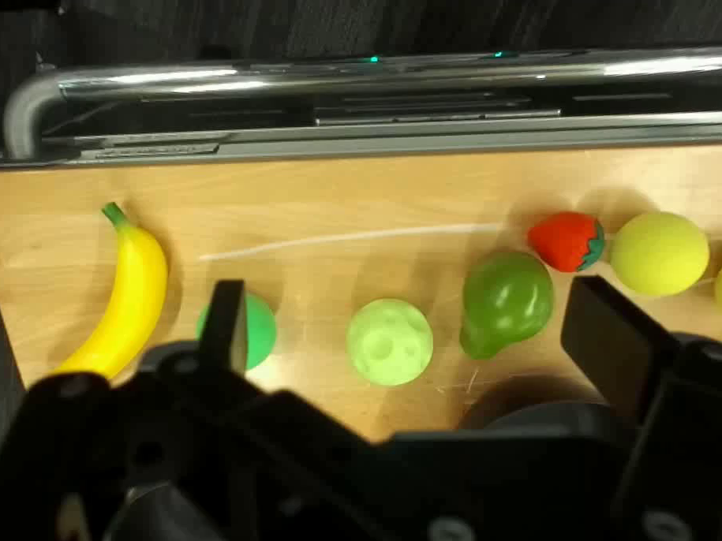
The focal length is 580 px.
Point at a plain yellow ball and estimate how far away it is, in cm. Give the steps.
Position in the image: (659, 254)
Endpoints: (659, 211), (659, 296)
Size in pixels = 296 − 211 = 85 px
Physical size ≈ 5.7 cm
Depth = focal length × physical size ÷ size in pixels = 580 × 5.7 ÷ 85 = 38.9 cm
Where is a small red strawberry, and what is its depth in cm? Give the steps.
Position in the image: (560, 238)
Endpoints: (566, 211), (566, 272)
Size in pixels = 272 − 211 = 61 px
Physical size ≈ 4.3 cm
Depth = focal length × physical size ÷ size in pixels = 580 × 4.3 ÷ 61 = 40.9 cm
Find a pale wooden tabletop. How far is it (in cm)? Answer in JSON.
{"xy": [319, 198], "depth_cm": 41.2}
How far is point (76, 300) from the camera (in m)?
0.448
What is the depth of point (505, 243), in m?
0.420
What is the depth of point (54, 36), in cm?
110.5
